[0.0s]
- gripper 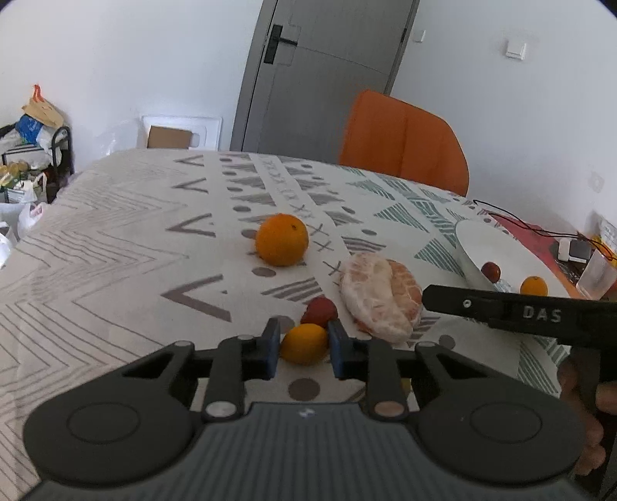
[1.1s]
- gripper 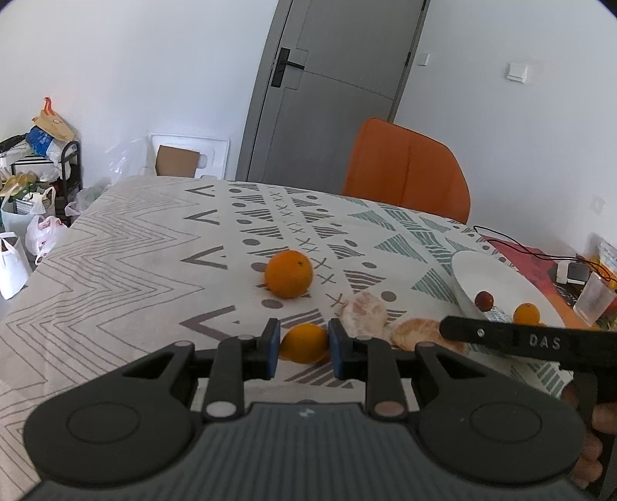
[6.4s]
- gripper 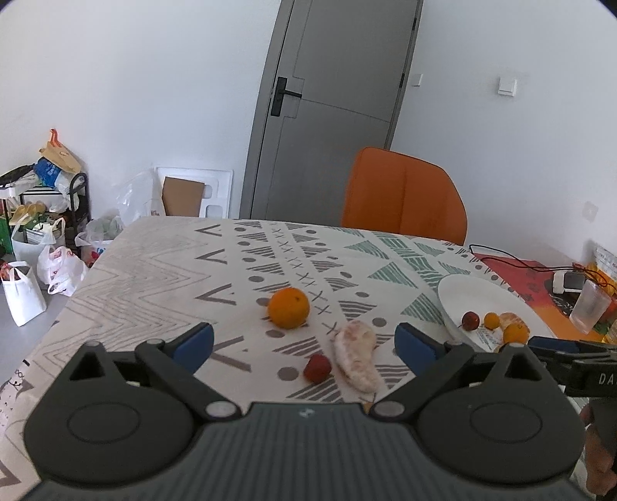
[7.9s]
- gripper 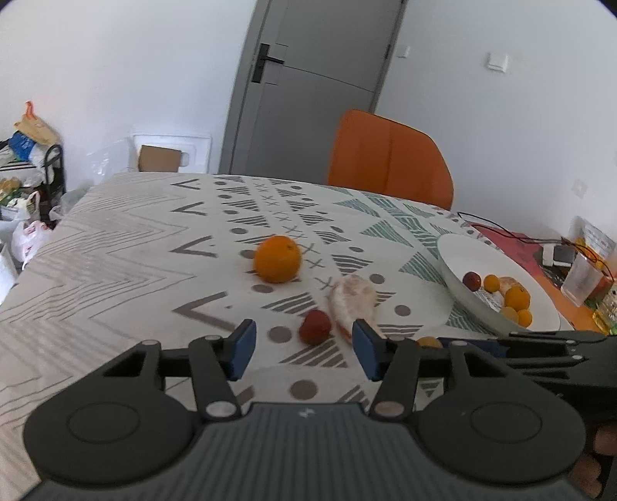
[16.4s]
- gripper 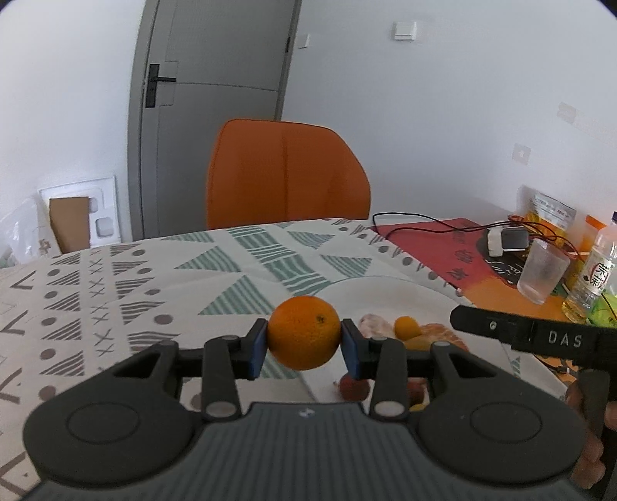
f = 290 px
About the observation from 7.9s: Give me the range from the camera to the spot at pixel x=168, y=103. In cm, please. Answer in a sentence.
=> The distance between the lens and the spot at pixel x=168, y=103 is 124.8 cm.
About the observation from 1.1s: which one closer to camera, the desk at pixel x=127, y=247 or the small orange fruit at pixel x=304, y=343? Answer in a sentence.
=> From the camera's viewpoint, the closer of the desk at pixel x=127, y=247 and the small orange fruit at pixel x=304, y=343 is the small orange fruit.
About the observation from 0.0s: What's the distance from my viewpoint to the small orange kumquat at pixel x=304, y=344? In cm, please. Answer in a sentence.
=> In camera coordinates, the small orange kumquat at pixel x=304, y=344 has a depth of 13.6 cm.
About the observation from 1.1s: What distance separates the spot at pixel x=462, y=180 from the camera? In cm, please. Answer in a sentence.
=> From the lens, the spot at pixel x=462, y=180 is about 81.2 cm away.
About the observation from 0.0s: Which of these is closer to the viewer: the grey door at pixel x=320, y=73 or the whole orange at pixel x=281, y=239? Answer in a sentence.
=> Of the grey door at pixel x=320, y=73 and the whole orange at pixel x=281, y=239, the camera is closer to the whole orange.
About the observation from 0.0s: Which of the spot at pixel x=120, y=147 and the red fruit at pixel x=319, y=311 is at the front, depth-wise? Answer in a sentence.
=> Comparing how far the spot at pixel x=120, y=147 and the red fruit at pixel x=319, y=311 are from the camera, the nearer is the red fruit at pixel x=319, y=311.
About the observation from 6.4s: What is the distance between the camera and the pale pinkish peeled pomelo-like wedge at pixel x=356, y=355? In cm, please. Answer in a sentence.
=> The range from the camera to the pale pinkish peeled pomelo-like wedge at pixel x=356, y=355 is 24.5 cm.
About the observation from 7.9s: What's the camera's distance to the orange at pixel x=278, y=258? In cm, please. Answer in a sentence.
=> The distance from the camera to the orange at pixel x=278, y=258 is 23.4 cm.
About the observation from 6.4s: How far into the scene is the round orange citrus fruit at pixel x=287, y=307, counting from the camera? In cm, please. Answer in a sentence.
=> From the lens, the round orange citrus fruit at pixel x=287, y=307 is about 27.0 cm away.
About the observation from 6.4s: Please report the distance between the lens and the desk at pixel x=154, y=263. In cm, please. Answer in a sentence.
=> The desk at pixel x=154, y=263 appears at a camera distance of 32.6 cm.
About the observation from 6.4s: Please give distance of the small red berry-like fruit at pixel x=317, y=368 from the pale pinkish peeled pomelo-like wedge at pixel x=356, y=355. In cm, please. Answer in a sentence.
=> Measured point to point, the small red berry-like fruit at pixel x=317, y=368 and the pale pinkish peeled pomelo-like wedge at pixel x=356, y=355 are 4.2 cm apart.
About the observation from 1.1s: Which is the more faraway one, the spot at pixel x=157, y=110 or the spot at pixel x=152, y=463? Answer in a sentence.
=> Between the spot at pixel x=157, y=110 and the spot at pixel x=152, y=463, the object deeper in the scene is the spot at pixel x=157, y=110.
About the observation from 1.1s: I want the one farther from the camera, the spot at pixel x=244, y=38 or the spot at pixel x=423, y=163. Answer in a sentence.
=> Between the spot at pixel x=244, y=38 and the spot at pixel x=423, y=163, the more distant from the lens is the spot at pixel x=244, y=38.
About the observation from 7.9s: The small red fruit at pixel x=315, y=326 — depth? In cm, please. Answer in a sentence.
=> The range from the camera to the small red fruit at pixel x=315, y=326 is 19.4 cm.
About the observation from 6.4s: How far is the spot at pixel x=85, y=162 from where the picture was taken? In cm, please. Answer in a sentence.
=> From the lens, the spot at pixel x=85, y=162 is about 125.6 cm away.
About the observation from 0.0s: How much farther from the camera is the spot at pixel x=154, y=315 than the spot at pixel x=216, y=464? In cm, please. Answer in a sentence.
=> From the camera, the spot at pixel x=154, y=315 is more distant than the spot at pixel x=216, y=464 by 11.2 cm.
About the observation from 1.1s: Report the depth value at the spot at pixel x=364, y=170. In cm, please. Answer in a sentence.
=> The distance from the camera to the spot at pixel x=364, y=170 is 69.7 cm.
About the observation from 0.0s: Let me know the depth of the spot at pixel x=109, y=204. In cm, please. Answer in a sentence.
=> The spot at pixel x=109, y=204 is at a depth of 23.1 cm.
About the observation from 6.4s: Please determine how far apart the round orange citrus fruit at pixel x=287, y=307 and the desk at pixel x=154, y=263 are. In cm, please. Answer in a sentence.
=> The straight-line distance between the round orange citrus fruit at pixel x=287, y=307 and the desk at pixel x=154, y=263 is 18.7 cm.
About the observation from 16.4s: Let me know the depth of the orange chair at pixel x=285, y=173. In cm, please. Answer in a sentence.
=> The range from the camera to the orange chair at pixel x=285, y=173 is 73.6 cm.
